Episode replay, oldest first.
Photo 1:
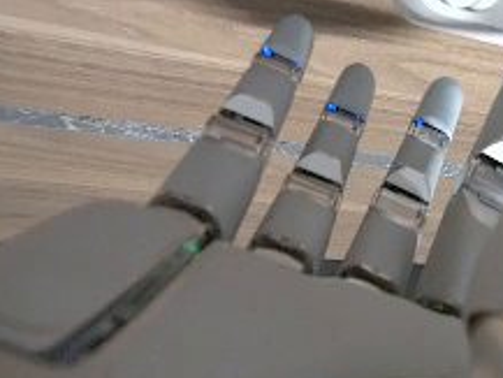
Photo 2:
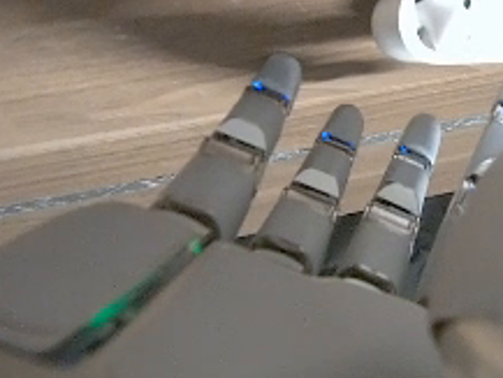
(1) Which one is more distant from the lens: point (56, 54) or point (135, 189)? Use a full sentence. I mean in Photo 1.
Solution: As for point (56, 54) and point (135, 189), the farther away is point (135, 189).
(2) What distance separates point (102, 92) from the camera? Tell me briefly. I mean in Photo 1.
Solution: Along the camera's viewing axis, point (102, 92) is 26 cm out.
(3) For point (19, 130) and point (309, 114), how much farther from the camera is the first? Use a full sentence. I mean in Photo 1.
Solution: The offset in depth of point (19, 130) relative to point (309, 114) is 4 cm.
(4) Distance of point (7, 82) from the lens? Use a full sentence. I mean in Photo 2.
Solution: The estimated depth of point (7, 82) from the camera is 18 cm.
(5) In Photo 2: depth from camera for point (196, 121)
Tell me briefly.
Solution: The z-distance from the camera to point (196, 121) is 24 cm.
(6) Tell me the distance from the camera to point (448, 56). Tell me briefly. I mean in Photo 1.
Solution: From the lens, point (448, 56) is about 20 cm away.
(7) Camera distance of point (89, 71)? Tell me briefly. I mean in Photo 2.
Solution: The distance between the lens and point (89, 71) is 18 cm.
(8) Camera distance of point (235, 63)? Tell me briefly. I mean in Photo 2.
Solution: The depth of point (235, 63) is 19 cm.
